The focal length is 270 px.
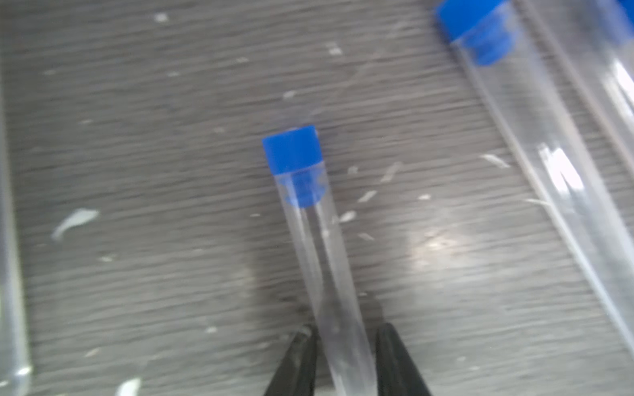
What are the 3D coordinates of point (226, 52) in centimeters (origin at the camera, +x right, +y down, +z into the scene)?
(-2.6, -4.0, 8.0)

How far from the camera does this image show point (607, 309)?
0.094m

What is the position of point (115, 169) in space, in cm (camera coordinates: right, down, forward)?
(-6.2, -0.8, 8.9)

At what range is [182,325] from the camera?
0.326ft

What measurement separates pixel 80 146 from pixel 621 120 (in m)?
0.171

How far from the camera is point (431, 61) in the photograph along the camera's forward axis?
0.257ft

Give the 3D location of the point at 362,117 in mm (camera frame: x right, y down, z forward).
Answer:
(15, -24, 83)

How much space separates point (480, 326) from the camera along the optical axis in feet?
0.317

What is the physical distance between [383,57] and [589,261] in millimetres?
99

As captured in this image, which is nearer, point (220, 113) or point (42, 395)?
point (220, 113)

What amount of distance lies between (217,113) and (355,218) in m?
0.053

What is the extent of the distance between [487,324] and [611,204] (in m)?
0.058

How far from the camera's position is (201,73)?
82 mm

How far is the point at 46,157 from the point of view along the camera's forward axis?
8.8 cm

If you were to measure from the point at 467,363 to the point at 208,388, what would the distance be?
97 mm

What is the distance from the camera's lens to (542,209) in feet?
0.284

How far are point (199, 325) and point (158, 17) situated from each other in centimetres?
9.2

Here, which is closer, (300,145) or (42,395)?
(300,145)

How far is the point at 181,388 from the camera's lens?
0.343 feet

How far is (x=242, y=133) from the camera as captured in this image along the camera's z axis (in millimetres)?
85
